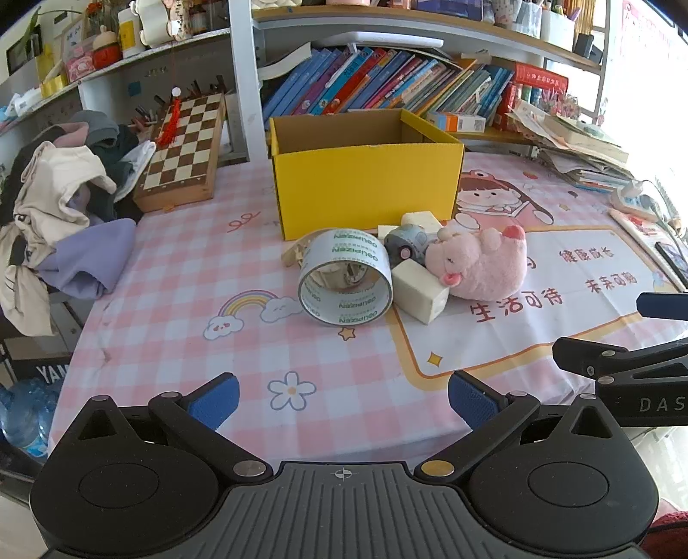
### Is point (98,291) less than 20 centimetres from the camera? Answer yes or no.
no

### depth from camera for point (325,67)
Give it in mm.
roughly 574 millimetres

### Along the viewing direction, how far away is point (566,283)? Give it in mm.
roughly 342 millimetres

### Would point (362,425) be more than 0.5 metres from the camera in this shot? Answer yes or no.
no

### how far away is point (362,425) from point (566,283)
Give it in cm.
roughly 31.4 centimetres

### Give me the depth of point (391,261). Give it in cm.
roughly 31.8 centimetres

